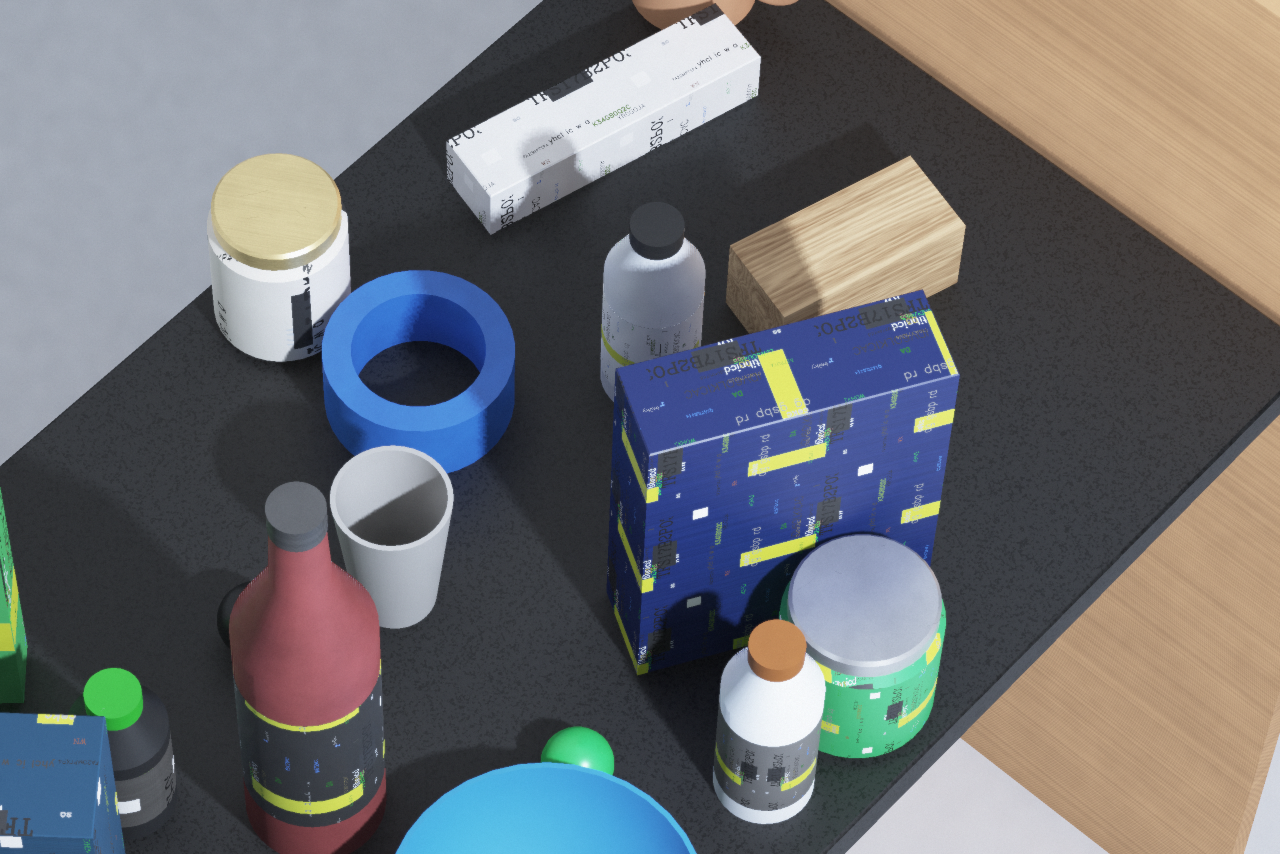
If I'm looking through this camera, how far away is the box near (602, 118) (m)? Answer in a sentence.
It's 2.70 m away.
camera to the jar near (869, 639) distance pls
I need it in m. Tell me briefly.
2.44 m from the camera.
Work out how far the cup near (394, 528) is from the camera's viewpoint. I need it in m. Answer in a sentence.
The cup near (394, 528) sits about 2.56 m away.
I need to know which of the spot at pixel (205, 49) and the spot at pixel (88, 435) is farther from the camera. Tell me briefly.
the spot at pixel (205, 49)
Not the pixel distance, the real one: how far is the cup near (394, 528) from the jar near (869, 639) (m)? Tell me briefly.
Straight line: 0.29 m.
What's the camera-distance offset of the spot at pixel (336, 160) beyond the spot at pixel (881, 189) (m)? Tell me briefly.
About 1.08 m further away.
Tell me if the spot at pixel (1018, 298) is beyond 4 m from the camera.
no
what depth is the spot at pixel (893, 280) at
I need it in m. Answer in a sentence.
It's roughly 2.64 m from the lens.
